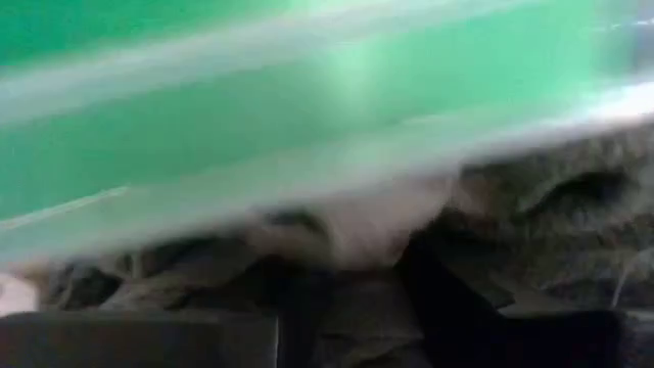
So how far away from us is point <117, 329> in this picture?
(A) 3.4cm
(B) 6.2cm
(A)
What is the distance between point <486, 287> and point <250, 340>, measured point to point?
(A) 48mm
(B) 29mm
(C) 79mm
(A)
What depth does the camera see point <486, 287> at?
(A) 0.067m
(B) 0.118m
(A)
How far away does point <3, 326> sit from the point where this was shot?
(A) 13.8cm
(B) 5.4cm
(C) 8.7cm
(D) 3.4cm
(D)
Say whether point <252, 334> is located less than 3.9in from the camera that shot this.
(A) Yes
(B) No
(A)
